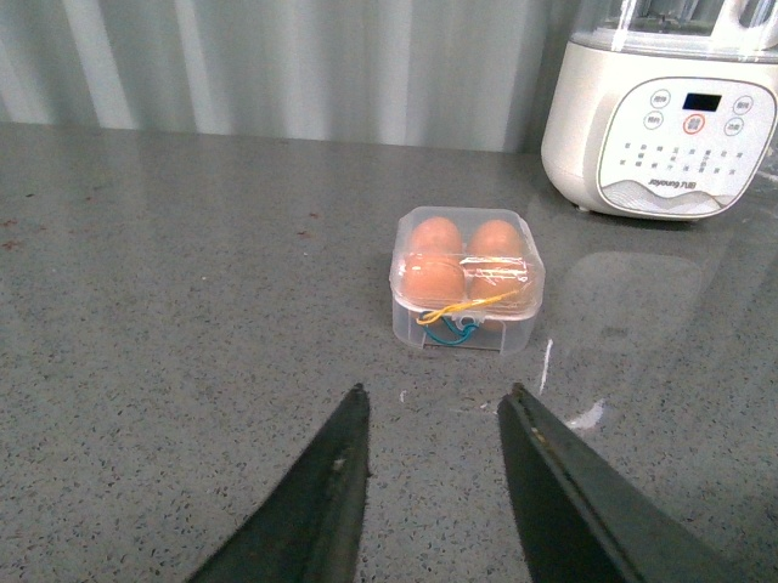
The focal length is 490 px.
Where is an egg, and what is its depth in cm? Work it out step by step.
Location: (435, 236)
Opposite edges: (411, 235), (460, 235)
Size in the image = 460 - 411 = 49 px
Physical size ≈ 3.5 cm
Depth = focal length · physical size / size in the image = 490 · 3.5 / 49 = 35.0 cm
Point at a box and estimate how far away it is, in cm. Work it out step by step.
Location: (468, 273)
Opposite edges: (390, 272), (542, 285)
Size in the image = √((542 - 390)² + (285 - 272)²) = 153 px
Physical size ≈ 9.9 cm
Depth = focal length · physical size / size in the image = 490 · 9.9 / 153 = 31.7 cm
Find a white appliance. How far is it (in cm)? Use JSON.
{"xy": [660, 128], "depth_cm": 45.1}
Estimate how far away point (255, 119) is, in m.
0.745
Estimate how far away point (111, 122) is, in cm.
75.7
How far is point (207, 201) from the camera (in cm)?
52.8
